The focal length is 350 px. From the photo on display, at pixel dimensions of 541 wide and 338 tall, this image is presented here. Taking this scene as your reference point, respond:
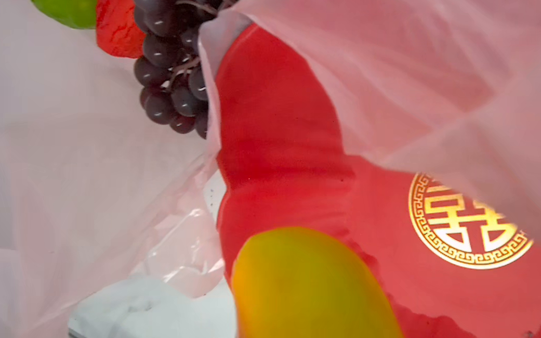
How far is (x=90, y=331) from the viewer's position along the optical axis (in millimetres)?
486

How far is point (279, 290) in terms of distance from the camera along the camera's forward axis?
0.088 meters

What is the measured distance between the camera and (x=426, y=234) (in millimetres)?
176

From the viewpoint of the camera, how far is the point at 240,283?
97mm

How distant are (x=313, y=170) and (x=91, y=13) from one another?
17.3cm

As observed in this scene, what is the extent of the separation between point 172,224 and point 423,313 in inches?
5.62

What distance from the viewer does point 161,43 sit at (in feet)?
0.643

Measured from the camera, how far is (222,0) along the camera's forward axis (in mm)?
180

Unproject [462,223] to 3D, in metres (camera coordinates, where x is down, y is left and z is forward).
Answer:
(0.025, -0.096, 0.163)

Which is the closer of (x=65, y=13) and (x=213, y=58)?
(x=213, y=58)

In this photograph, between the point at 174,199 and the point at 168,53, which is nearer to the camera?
the point at 174,199

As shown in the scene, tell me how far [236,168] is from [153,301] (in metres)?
0.247

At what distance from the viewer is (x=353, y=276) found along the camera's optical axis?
0.090 m

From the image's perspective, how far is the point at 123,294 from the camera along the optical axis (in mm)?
406

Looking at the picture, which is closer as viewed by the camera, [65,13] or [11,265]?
[11,265]

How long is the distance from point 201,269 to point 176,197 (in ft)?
0.102

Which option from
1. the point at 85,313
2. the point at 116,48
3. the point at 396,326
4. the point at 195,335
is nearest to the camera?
the point at 396,326

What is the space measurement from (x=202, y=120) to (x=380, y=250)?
0.124 metres

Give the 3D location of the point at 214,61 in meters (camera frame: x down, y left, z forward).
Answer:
(-0.044, 0.023, 0.158)

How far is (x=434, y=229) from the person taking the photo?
17.3 cm

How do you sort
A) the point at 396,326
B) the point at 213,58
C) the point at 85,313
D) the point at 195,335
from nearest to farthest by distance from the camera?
1. the point at 396,326
2. the point at 213,58
3. the point at 195,335
4. the point at 85,313

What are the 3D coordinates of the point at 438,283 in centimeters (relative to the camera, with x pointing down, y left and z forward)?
(5.8, -9.1, 17.8)

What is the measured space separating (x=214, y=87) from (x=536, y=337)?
18.8 centimetres
